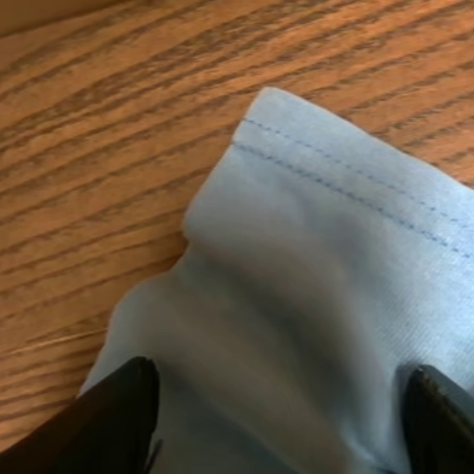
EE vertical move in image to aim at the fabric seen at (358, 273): up
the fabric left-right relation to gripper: right
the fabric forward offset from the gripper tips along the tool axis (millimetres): 17
